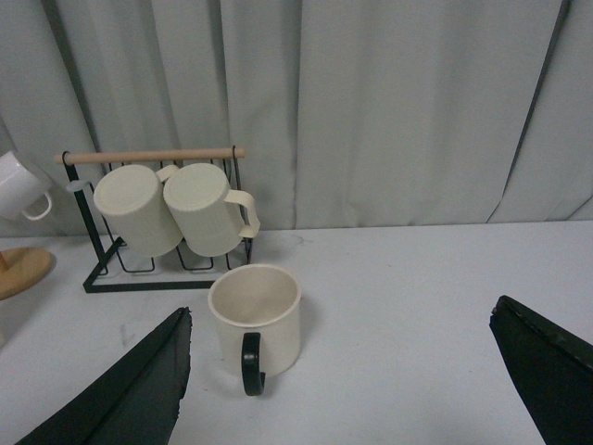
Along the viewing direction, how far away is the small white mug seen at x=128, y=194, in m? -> about 0.414 meters
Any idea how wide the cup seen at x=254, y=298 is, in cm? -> about 7.9 centimeters
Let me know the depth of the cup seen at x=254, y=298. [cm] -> about 43.3 centimeters
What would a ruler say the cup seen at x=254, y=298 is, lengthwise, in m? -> about 0.119 meters
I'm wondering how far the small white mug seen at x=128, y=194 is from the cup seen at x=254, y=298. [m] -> about 0.186 meters
